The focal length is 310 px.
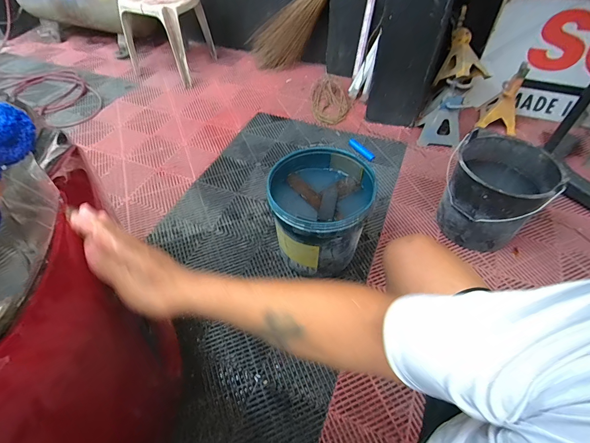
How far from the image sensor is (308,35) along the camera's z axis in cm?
200.6

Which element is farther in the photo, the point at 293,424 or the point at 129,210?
the point at 129,210

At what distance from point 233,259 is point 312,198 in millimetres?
382

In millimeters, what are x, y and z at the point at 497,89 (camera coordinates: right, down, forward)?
(1080, -706, 1671)

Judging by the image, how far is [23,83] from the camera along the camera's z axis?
6.505 ft

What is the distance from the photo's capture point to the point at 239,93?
1887 mm

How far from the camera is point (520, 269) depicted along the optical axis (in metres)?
1.11

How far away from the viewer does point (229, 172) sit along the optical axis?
1.42m

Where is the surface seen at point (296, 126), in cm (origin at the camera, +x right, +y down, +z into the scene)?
(0.7, -50.7, 166.5)

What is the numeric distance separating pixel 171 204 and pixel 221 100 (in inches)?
33.04

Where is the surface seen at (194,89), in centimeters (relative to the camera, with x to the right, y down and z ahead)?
(-60.7, -79.9, 189.0)

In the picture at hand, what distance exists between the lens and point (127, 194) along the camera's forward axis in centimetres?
132.5

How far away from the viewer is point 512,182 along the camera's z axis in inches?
45.69

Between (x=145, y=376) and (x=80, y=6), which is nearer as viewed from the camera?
(x=145, y=376)

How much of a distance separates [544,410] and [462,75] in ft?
5.58

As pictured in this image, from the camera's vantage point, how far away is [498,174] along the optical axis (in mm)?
1185

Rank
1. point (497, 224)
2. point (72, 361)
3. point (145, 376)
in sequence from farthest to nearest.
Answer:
point (497, 224), point (145, 376), point (72, 361)

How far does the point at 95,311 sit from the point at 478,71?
1.88 m

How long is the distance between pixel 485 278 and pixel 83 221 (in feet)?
3.81

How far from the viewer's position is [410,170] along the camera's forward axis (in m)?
1.41

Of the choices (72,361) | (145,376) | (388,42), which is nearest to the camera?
(72,361)

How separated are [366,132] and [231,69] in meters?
1.10

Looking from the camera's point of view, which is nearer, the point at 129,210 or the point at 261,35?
the point at 129,210
